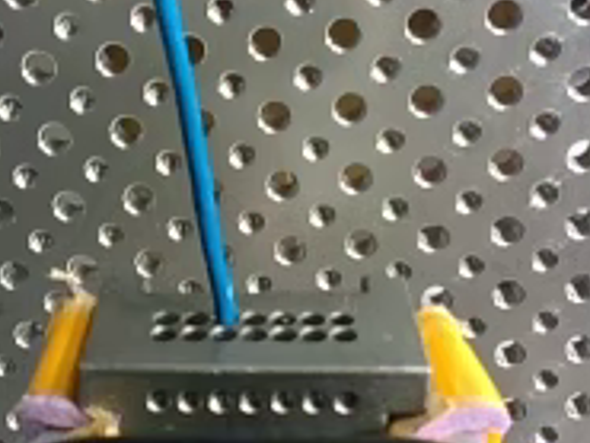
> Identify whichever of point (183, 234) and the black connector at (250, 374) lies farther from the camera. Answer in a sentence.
Of point (183, 234) and the black connector at (250, 374), the more remote from the camera is point (183, 234).
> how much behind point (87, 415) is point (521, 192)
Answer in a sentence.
Taking point (87, 415) as the reference, point (521, 192) is farther away by 0.147 m.
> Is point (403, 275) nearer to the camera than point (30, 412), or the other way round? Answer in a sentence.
Looking at point (30, 412) and point (403, 275), what sits nearer the lens is point (30, 412).
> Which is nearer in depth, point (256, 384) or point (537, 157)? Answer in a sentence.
From the camera's viewpoint, the closer of point (256, 384) and point (537, 157) is point (256, 384).
